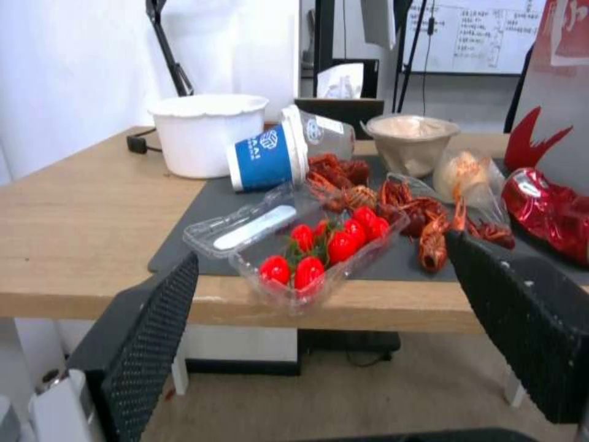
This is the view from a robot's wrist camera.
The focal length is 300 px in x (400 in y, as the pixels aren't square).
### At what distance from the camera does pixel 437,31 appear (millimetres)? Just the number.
2339

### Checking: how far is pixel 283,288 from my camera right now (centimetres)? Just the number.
23.5

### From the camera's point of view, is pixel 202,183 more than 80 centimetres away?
No

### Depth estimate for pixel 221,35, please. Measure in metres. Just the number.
0.790

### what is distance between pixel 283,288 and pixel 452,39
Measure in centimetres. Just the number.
271.8

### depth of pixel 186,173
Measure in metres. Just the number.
0.523

